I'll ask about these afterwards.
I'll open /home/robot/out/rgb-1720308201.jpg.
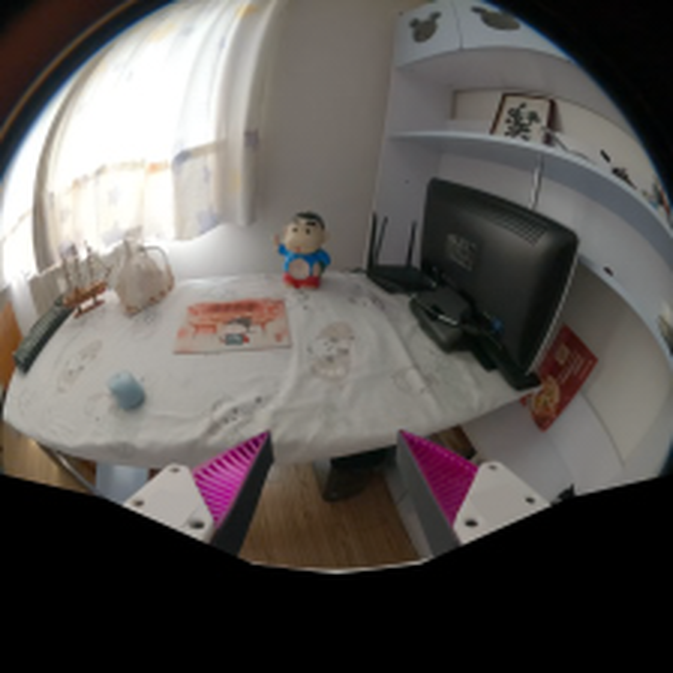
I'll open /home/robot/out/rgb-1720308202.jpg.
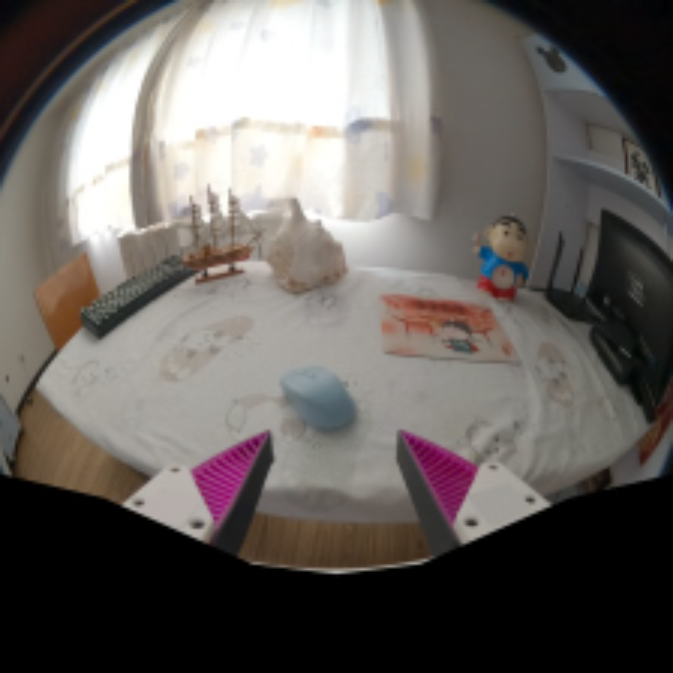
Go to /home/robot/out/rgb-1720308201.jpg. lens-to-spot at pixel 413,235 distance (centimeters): 88
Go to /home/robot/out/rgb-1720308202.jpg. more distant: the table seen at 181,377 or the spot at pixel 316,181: spot at pixel 316,181
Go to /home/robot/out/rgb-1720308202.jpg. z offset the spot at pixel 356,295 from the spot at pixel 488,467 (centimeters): 45
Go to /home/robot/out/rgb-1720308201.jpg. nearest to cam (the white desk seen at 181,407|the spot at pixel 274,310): white desk seen at 181,407
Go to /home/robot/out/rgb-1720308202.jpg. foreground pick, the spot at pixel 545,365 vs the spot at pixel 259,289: spot at pixel 545,365
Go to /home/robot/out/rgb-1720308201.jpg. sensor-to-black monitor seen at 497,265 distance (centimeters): 46
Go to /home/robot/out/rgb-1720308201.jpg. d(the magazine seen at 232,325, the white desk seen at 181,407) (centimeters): 24
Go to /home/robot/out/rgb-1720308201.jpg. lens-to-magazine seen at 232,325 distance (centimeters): 57
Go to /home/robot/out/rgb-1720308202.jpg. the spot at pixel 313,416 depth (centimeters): 28
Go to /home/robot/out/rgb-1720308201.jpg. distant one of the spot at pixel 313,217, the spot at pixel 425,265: spot at pixel 425,265
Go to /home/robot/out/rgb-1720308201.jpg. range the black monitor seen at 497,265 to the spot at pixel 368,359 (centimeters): 34
